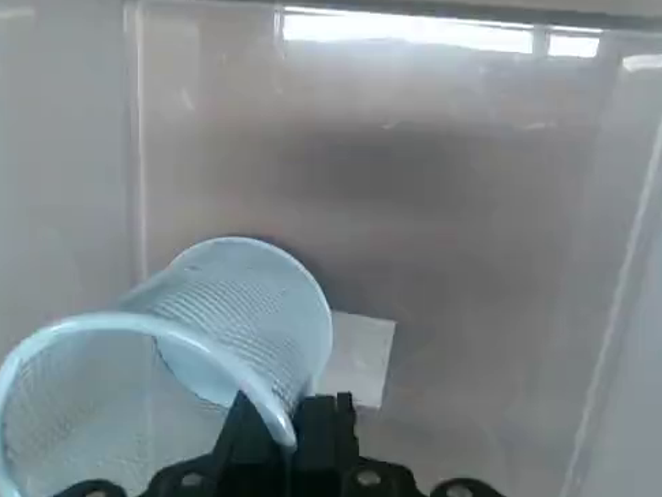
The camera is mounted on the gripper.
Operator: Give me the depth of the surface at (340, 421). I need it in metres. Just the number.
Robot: 0.129
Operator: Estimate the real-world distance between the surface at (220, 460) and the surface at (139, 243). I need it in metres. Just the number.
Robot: 0.153
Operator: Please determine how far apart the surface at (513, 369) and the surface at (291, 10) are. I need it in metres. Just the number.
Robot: 0.177
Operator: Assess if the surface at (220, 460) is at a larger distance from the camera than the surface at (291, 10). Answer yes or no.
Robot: no
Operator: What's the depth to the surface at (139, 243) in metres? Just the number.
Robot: 0.239
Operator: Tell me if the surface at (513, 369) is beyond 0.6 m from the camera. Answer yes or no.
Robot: no
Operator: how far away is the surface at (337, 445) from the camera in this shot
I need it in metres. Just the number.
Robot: 0.119
